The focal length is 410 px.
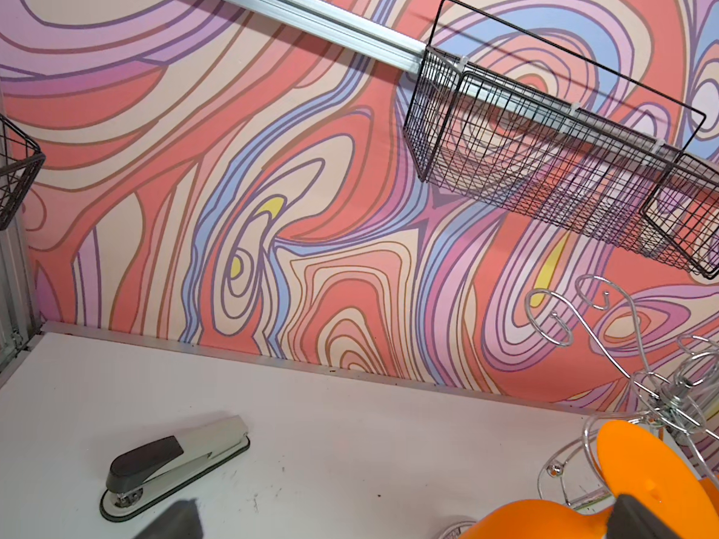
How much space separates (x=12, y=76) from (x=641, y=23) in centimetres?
71.9

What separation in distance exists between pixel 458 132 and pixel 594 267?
0.327 m

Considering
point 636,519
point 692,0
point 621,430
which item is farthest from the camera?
point 692,0

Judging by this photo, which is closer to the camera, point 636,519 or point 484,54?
point 636,519

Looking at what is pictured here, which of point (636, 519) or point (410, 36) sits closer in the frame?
point (636, 519)

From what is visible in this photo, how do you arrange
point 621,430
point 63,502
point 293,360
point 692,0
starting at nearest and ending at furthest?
point 621,430 → point 63,502 → point 692,0 → point 293,360

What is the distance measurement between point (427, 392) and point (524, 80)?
469 millimetres

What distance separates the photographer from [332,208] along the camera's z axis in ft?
1.887

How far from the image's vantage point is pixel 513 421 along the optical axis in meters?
0.689

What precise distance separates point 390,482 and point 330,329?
0.790 ft

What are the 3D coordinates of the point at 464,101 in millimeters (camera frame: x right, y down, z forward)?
(132, -194, 507)

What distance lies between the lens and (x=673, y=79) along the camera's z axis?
510mm

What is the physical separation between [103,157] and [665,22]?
27.64 inches

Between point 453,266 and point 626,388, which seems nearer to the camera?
point 453,266

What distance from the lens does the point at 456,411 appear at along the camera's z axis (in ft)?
2.204

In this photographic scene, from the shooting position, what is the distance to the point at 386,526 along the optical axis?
482 mm

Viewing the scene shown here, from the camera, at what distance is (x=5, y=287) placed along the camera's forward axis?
57.5 cm

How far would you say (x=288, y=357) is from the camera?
0.689 meters

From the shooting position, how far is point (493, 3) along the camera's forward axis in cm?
46.8

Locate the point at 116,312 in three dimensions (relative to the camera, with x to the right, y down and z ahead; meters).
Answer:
(-0.354, 0.061, 0.630)

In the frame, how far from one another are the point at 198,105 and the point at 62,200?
8.39 inches

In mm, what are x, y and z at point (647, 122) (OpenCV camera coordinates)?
(398, -188, 536)

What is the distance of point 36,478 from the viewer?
0.441 meters
